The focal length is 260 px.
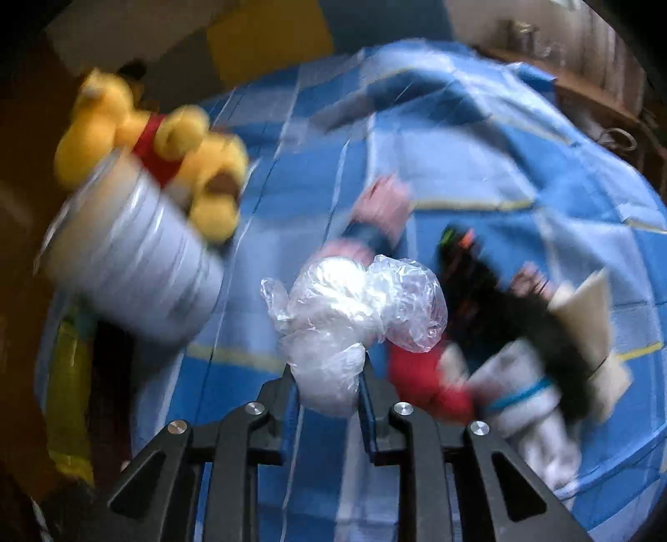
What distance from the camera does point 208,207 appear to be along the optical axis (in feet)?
0.744

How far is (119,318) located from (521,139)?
0.482 m

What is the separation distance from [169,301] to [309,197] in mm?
180

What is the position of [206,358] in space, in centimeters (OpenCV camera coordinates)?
(-10.9, 6.1, 20.9)

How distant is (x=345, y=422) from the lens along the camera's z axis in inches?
6.19

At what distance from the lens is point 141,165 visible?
0.185 metres

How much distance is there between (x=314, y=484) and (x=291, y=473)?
0.061ft

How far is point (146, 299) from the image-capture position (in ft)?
0.549

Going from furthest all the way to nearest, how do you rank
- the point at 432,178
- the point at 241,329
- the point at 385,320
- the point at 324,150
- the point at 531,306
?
the point at 324,150, the point at 432,178, the point at 241,329, the point at 531,306, the point at 385,320

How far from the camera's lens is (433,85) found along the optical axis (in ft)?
0.899

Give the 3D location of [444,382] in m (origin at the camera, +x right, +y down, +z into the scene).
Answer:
(0.062, 0.049, 0.121)

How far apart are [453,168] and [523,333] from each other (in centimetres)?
20.1

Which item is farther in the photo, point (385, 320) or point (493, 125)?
point (493, 125)

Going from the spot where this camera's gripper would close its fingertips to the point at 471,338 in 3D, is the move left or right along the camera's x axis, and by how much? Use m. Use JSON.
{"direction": "right", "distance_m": 0.098}

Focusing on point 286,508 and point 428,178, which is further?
point 428,178

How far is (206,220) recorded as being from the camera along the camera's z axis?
0.230 meters

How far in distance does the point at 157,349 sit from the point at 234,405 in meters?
0.123

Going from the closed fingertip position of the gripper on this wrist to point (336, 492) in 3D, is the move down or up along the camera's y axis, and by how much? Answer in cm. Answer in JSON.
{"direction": "down", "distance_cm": 9.8}

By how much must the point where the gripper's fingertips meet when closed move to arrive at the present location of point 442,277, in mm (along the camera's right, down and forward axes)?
(81, -47, 41)

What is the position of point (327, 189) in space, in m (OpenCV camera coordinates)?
(0.000, -0.113, 0.268)

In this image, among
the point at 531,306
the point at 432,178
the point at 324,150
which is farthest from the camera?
the point at 324,150

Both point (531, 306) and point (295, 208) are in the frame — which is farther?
point (295, 208)

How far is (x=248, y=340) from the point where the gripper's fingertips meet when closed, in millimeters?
98

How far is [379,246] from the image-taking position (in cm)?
18.0

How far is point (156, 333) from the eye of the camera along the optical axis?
199mm

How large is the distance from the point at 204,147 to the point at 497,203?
12.03 inches

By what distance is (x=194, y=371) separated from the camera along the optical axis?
205 millimetres
